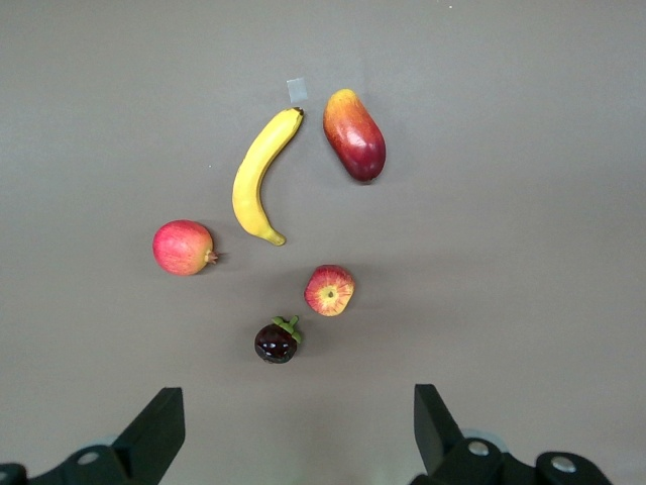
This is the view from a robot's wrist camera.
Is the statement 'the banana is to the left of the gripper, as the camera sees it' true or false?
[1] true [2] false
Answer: 1
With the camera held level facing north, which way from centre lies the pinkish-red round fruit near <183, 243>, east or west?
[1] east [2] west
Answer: 2
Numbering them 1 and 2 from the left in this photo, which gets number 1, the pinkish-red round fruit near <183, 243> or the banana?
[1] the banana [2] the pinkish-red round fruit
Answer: 2
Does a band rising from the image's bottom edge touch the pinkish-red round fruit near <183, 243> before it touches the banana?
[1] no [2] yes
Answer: 2
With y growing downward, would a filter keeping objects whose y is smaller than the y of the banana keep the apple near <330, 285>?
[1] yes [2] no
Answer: 2
